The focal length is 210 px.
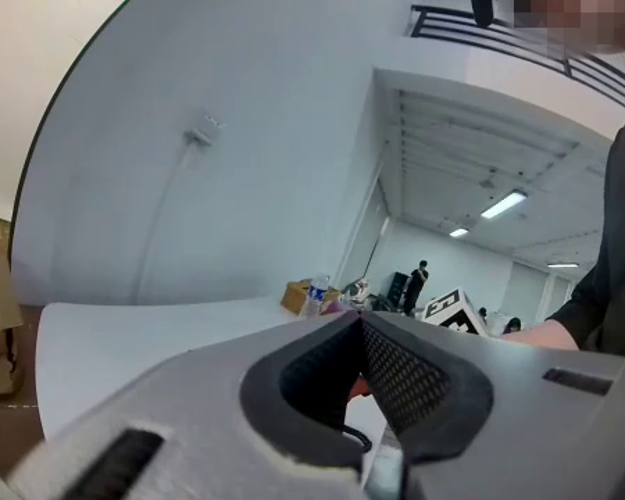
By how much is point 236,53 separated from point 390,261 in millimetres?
5111

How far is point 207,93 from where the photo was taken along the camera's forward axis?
0.473 meters

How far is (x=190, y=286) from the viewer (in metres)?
0.727

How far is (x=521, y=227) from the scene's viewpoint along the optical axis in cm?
272.1

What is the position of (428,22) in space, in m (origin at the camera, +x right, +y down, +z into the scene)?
(1.025, -2.200, 1.091)

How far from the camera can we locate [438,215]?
421.0 centimetres

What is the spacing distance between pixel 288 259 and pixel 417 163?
2.516 metres

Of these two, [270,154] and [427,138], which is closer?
[270,154]

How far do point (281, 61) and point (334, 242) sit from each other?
1447mm

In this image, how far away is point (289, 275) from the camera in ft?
4.483

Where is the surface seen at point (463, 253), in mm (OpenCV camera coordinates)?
(3664, 217, 4365)

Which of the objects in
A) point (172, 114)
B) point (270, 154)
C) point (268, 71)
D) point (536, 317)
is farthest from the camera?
point (536, 317)

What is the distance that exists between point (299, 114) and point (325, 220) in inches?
32.20

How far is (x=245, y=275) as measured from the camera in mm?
978

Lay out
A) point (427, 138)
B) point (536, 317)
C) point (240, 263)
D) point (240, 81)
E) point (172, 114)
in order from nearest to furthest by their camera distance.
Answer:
point (172, 114) < point (240, 81) < point (240, 263) < point (427, 138) < point (536, 317)

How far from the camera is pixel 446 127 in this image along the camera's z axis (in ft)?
5.425

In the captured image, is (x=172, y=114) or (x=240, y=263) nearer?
(x=172, y=114)

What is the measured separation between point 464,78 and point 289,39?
1226 millimetres

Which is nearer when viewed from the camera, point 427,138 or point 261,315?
point 261,315

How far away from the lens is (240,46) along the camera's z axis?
451mm

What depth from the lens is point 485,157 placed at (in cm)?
174.5

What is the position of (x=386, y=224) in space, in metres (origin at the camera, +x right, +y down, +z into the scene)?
(1.806, -0.602, 4.880)

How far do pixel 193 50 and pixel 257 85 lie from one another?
0.835 ft
